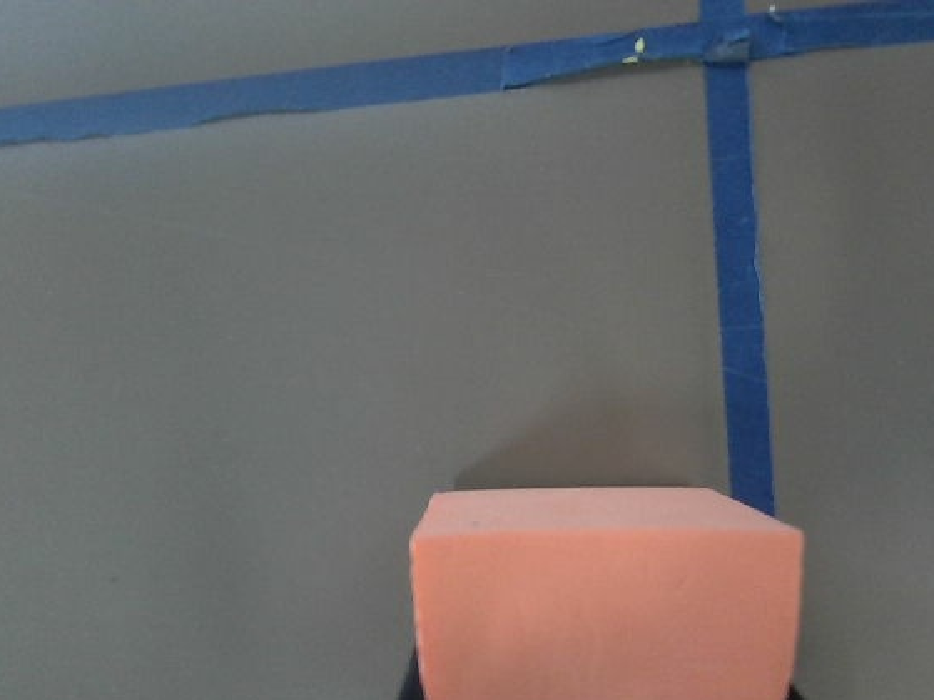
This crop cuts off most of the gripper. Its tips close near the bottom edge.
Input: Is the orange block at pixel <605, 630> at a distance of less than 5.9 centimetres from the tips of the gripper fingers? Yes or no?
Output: yes
